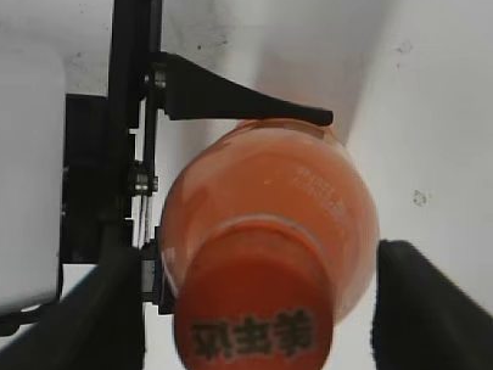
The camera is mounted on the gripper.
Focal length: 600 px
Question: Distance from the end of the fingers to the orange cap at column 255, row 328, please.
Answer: ~0.023 m.

